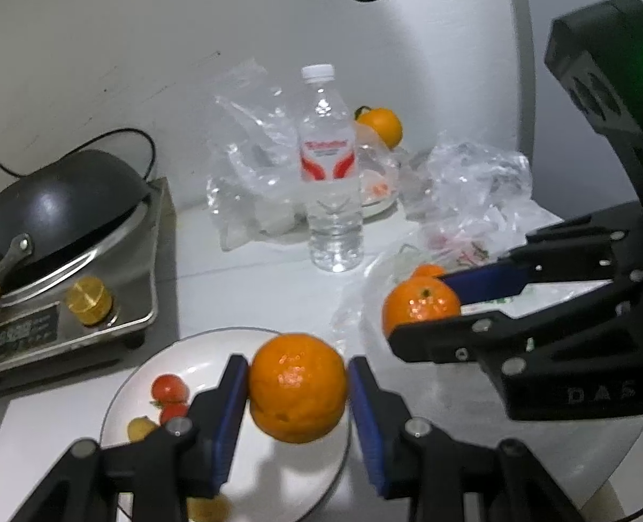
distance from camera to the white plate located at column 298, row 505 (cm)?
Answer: Roughly 14.6 centimeters.
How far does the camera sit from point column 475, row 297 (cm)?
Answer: Roughly 15.6 centimeters.
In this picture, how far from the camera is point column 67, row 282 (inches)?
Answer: Roughly 10.3 inches.
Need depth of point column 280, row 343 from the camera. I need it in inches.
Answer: Roughly 4.6 inches.
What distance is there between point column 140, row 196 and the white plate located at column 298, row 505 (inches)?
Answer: Roughly 17.1 inches.
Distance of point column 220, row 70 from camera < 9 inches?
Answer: No.
